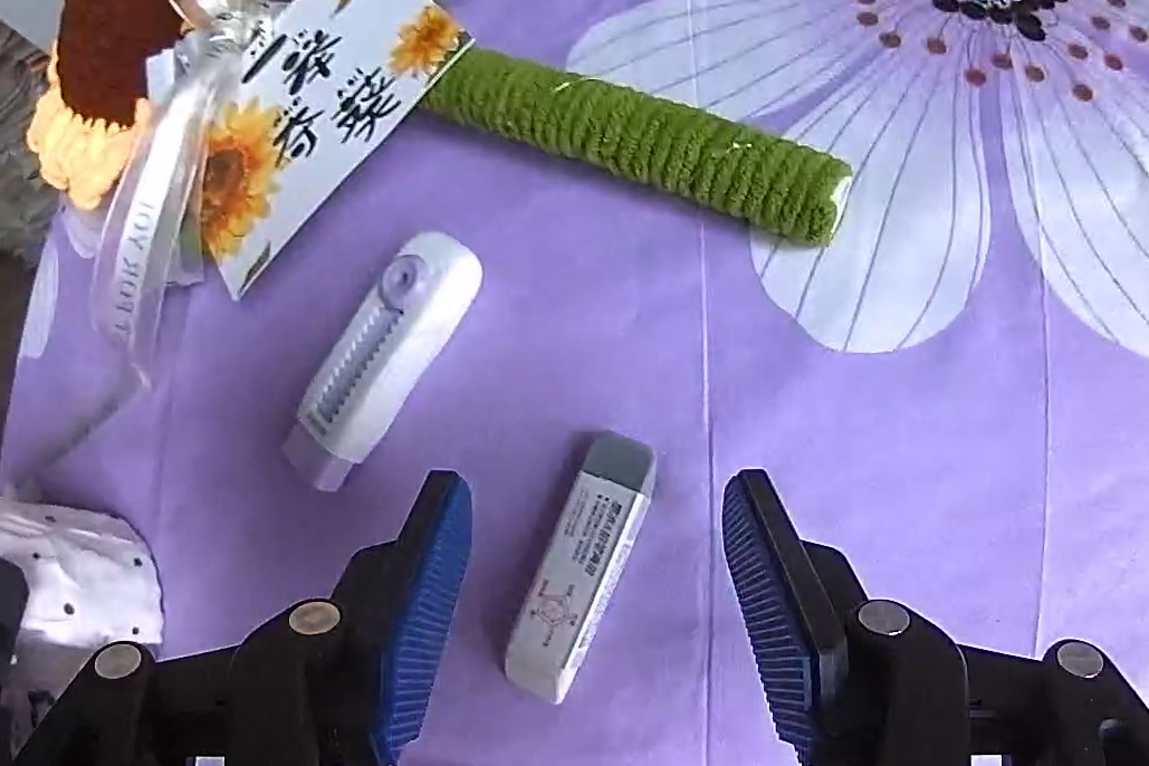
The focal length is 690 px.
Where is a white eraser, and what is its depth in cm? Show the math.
Pixel: (583, 565)
Opposite edges: (543, 551), (617, 582)
Size in the image = √((617 - 543)² + (582 - 551)²) = 80 px
True size ≈ 1.8 cm
Depth = focal length × true size / size in the image = 690 × 1.8 / 80 = 15.5 cm
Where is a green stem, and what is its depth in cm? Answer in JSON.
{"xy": [637, 139], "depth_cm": 16.1}
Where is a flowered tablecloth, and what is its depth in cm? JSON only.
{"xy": [938, 552], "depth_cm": 12.6}
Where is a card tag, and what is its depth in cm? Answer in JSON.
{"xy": [335, 105], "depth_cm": 19.4}
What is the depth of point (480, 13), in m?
0.226
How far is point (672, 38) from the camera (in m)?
0.194
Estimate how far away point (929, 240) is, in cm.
14.9
